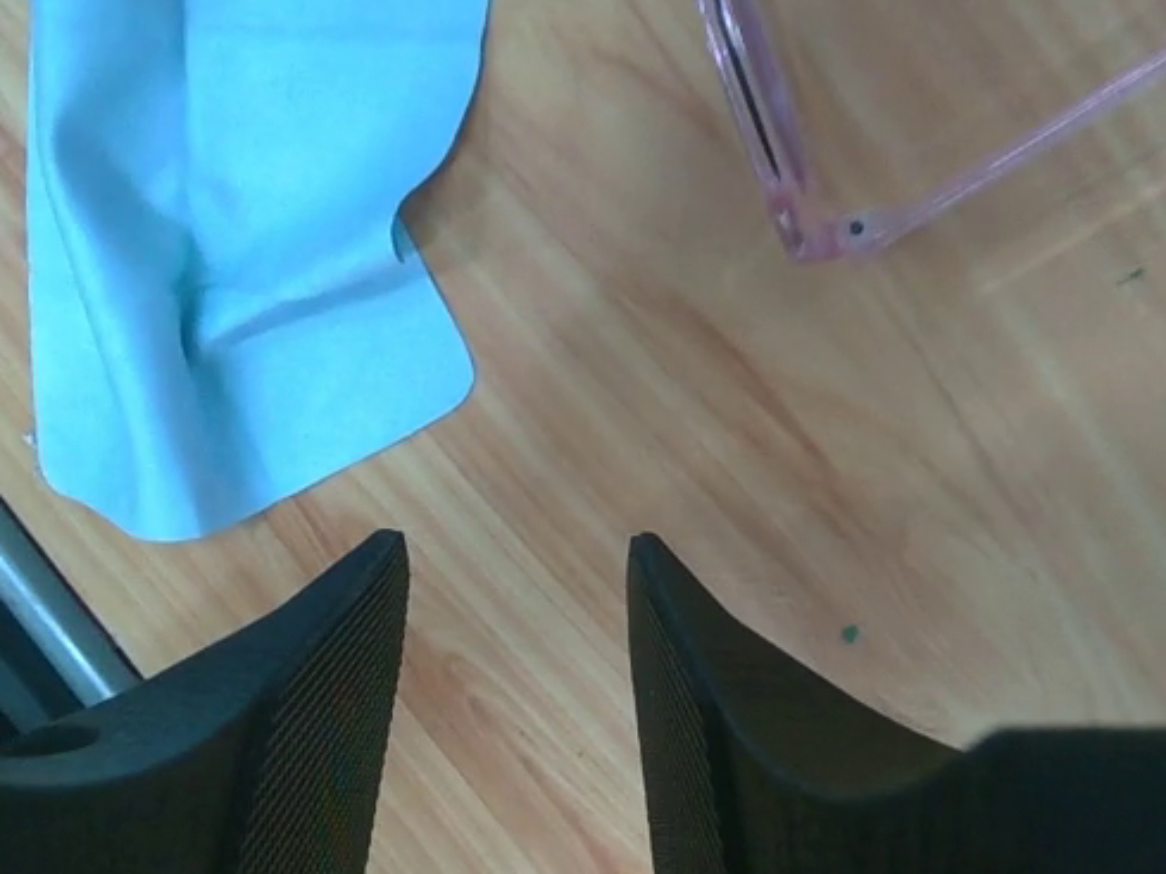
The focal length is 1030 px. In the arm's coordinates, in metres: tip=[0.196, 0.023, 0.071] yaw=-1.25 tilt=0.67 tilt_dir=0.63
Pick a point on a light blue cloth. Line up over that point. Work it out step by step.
Light blue cloth: pixel (255, 34)
Going straight down, the gripper lands at: (594, 457)
Gap right in the image: about -0.069 m
Gap up in the image: about 0.083 m
Image right, in the arm's axes = (cos(yaw), sin(yaw)) = (cos(-1.25), sin(-1.25)) = (0.315, -0.949)
Image up, in the arm's axes = (-sin(yaw), cos(yaw)) = (0.949, 0.315)
Move = gap right * image right + gap up * image up = -0.069 * (0.315, -0.949) + 0.083 * (0.949, 0.315) = (0.057, 0.092) m
Goal = tip + move = (0.196, 0.023) + (0.057, 0.092) = (0.253, 0.115) m
Length of the move = sqrt(0.057^2 + 0.092^2) = 0.108 m
Already lined up (within 0.02 m)? 0.108 >= 0.02, so no
